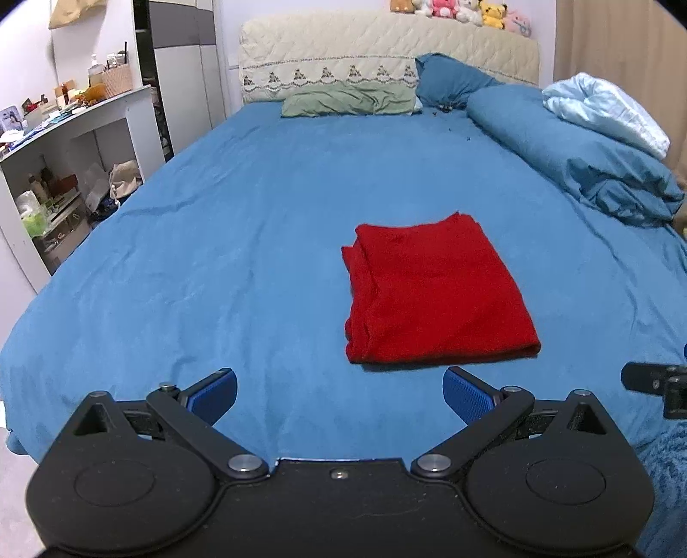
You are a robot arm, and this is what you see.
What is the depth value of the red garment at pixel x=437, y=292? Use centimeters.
39.4

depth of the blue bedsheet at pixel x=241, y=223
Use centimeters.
55.1

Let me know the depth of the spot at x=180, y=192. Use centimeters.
66.7

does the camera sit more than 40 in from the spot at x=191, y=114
yes

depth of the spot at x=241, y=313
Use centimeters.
39.0

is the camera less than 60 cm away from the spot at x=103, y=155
no

